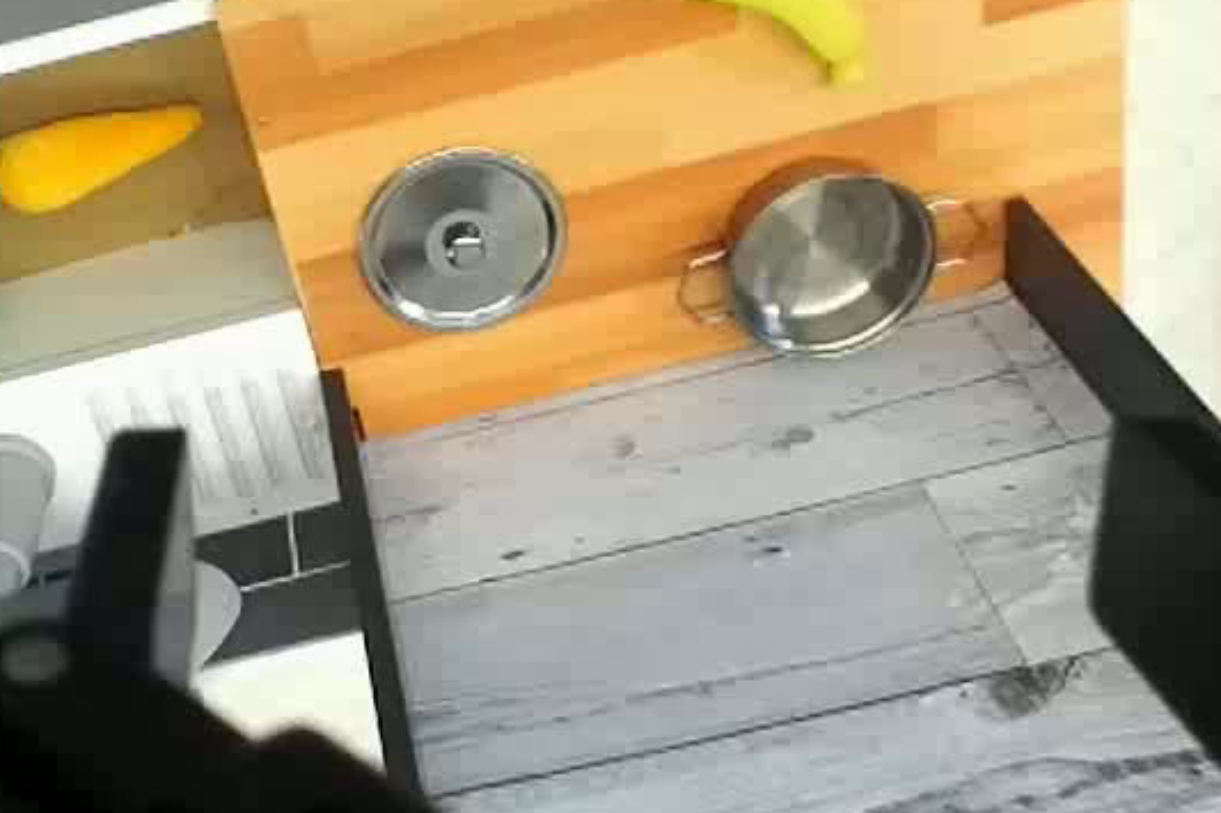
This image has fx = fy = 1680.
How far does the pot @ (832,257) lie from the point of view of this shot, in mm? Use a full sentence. The depth of the pot @ (832,257) is 829 millimetres.
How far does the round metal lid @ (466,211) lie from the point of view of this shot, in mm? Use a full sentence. The depth of the round metal lid @ (466,211) is 801 millimetres.
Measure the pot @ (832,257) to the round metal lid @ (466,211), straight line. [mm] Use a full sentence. The estimated distance from the round metal lid @ (466,211) to the pot @ (832,257) is 186 millimetres.
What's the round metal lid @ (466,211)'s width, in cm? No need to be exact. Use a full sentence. The width of the round metal lid @ (466,211) is 10 centimetres.
